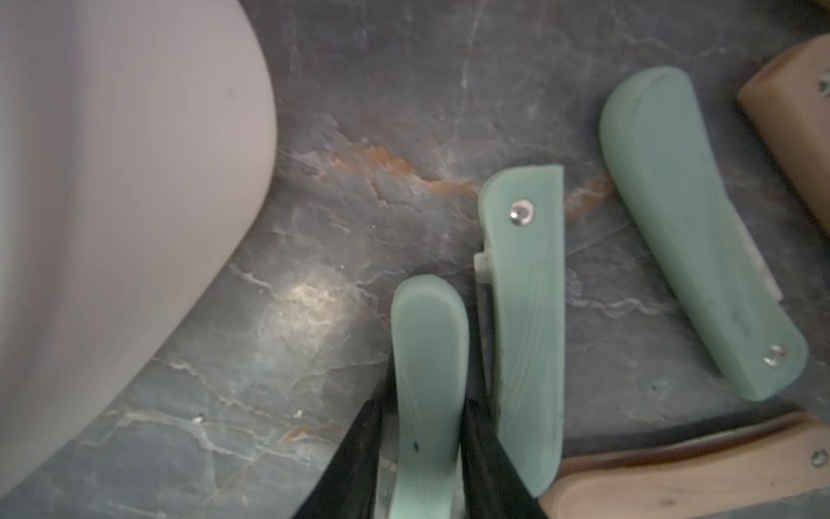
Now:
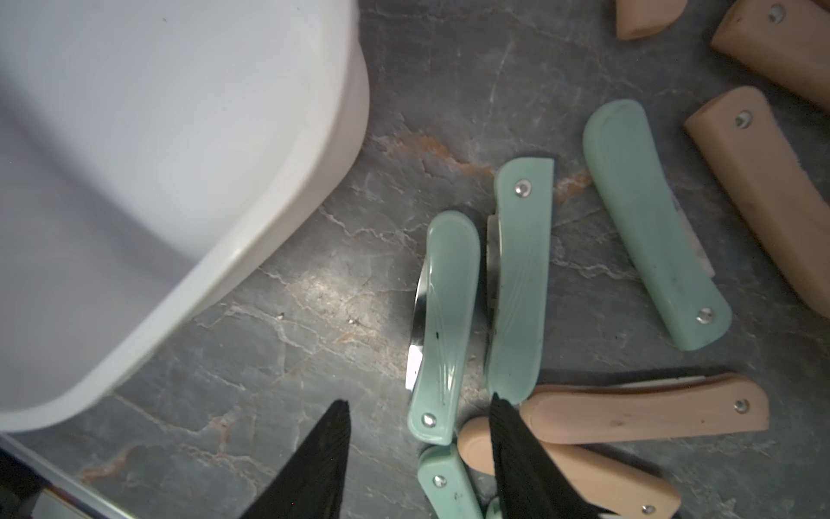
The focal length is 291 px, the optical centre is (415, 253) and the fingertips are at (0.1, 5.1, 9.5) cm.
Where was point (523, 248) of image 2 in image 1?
[529, 296]
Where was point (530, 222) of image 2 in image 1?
[535, 260]
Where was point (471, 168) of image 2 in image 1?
[444, 187]
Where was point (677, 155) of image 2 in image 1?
[727, 141]
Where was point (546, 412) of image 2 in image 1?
[576, 502]
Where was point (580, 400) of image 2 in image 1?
[618, 481]
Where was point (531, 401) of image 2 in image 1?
[554, 489]
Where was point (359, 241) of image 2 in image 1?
[296, 306]
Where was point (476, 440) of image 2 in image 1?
out of view
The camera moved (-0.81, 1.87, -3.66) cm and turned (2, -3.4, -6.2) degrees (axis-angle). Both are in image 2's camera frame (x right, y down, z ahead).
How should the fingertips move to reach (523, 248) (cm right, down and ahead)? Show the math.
Match in image 1: (529, 296)
Lens distortion: small
Corrected for the turn = (529, 296) rotated by (-2, 3.4, 6.2) degrees = (544, 321)
Shift in y = 321 - 248 = 73 px
Pixels from centre = 321 - 253 = 68 px
Depth = (focal length * move down - pixels from centre * move ahead) / shift = (291 * 1.87 - 68 * (-3.66)) / 73 = (544.17 - (-248.88)) / 73 = 793.05 / 73 = 10.9 cm
Right of the camera = (x - centre x) * depth / focal length = (523 - 415) * 10.9 / 291 = 4.0 cm
Down from the camera = (y - centre y) * depth / focal length = (248 - 253) * 10.9 / 291 = -0.2 cm
From the fingertips = (right, down, depth) - fingertips = (4.0, -0.2, 10.9) - (0.1, 5.1, 9.5) = (3.9, -5.3, 1.4) cm
If I closed now, would that point be between the fingertips? no
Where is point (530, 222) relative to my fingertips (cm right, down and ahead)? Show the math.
Match in image 1: (535, 260)
Lens distortion: small
Corrected for the turn = (535, 260) rotated by (-2, 3.4, 6.2) degrees = (554, 285)
Shift in y = 285 - 222 = 63 px
Pixels from centre = 285 - 253 = 32 px
Depth = (focal length * move down - pixels from centre * move ahead) / shift = (291 * 1.87 - 32 * (-3.66)) / 63 = (544.17 - (-117.12)) / 63 = 661.29 / 63 = 10.5 cm
Right of the camera = (x - centre x) * depth / focal length = (530 - 415) * 10.5 / 291 = 4.1 cm
Down from the camera = (y - centre y) * depth / focal length = (222 - 253) * 10.5 / 291 = -1.1 cm
From the fingertips = (right, down, depth) - fingertips = (4.1, -1.1, 10.5) - (0.1, 5.1, 9.5) = (4.0, -6.2, 1.0) cm
If I closed now, would that point be between the fingertips? no
